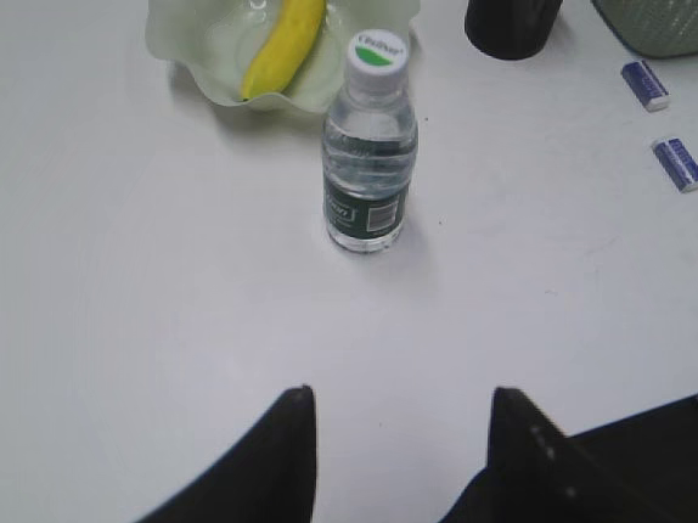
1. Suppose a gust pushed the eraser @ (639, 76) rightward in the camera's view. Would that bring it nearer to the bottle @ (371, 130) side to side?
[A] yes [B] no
B
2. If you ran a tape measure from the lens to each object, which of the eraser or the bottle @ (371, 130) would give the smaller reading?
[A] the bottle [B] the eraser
A
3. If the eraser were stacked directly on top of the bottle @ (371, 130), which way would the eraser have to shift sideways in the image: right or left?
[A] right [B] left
B
